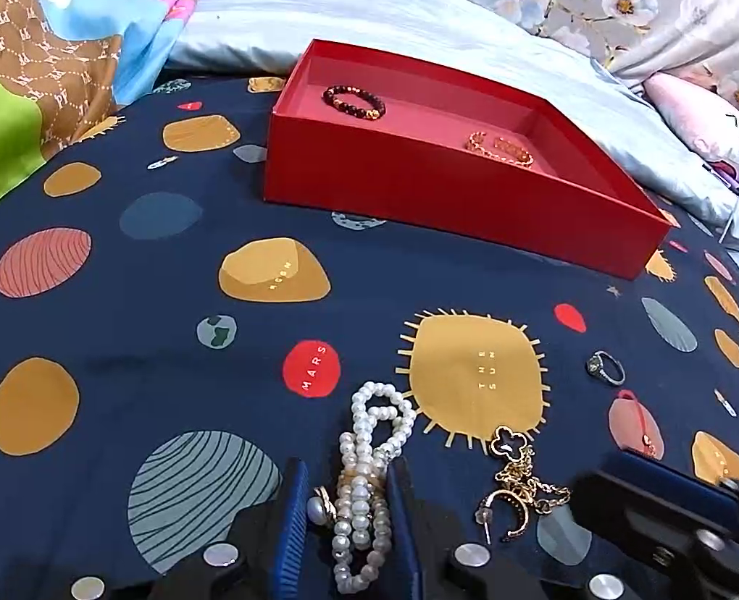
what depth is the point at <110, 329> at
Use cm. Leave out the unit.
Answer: 14.1
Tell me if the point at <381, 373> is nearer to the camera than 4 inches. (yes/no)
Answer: No.
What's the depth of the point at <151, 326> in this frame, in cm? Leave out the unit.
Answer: 14.7
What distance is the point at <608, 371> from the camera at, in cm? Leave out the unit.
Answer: 19.0
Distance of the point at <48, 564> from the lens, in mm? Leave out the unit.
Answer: 79
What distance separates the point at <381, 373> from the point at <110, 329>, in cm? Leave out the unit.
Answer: 10.0
